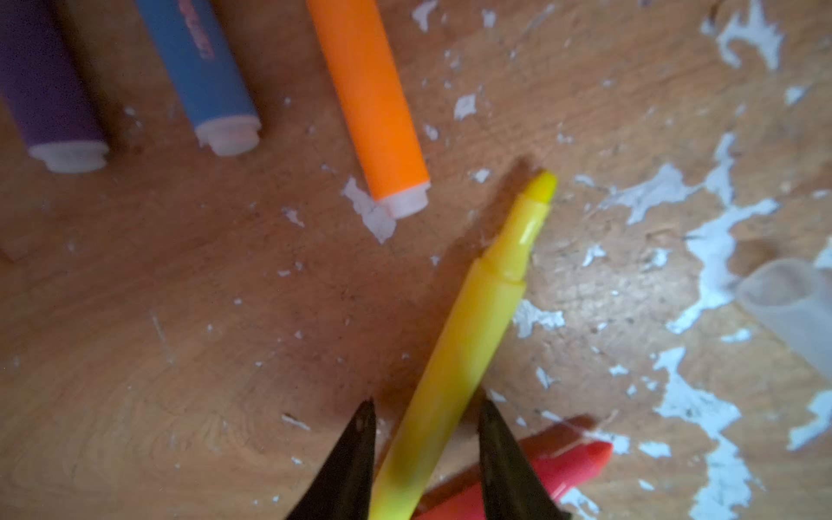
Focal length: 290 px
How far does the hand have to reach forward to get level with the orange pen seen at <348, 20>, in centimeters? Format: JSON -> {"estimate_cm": 2.1}
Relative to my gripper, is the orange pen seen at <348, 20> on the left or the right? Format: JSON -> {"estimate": "left"}
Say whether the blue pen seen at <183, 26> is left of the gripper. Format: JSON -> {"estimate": true}
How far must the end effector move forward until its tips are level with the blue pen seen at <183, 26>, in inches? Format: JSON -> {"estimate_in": 1.0}
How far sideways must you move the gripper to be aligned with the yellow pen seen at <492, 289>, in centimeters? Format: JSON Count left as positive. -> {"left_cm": -1.9}
